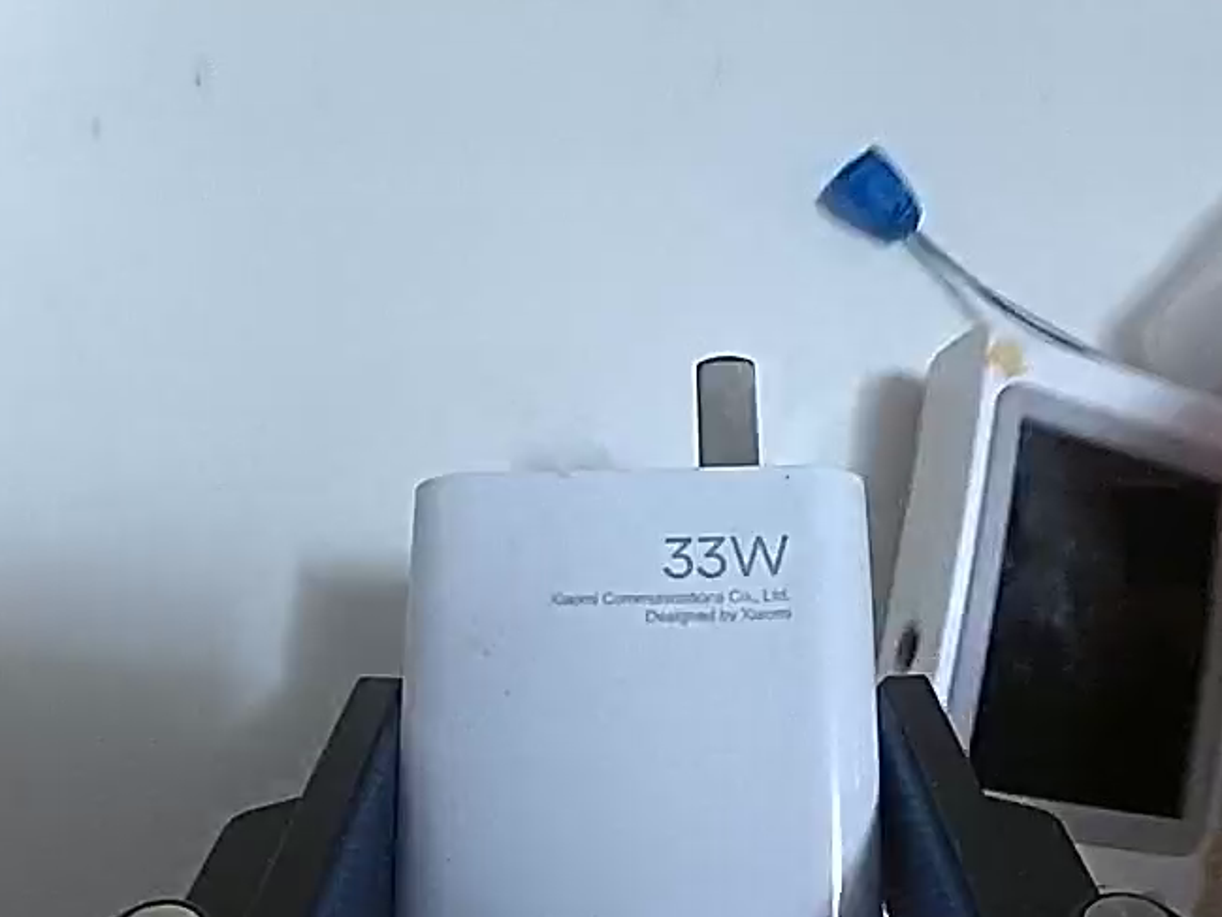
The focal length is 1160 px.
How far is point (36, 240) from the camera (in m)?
0.149
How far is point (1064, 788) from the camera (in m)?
0.144
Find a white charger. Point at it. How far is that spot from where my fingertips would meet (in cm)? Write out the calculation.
Where the fingertips would meet: pixel (632, 712), depth ≈ 13.1 cm
White charger: pixel (635, 661), depth ≈ 10.2 cm
Ahead = object depth - fingertip depth = 10.2 - 13.1 = -2.9 cm
Right of the fingertips ≈ 0.0 cm
Down from the fingertips ≈ -1.2 cm
Distance = √(ahead² + right² + down²) = √((-2.9)² + 0.0² + (-1.2)²) = 3.1 cm
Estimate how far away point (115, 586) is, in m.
0.140
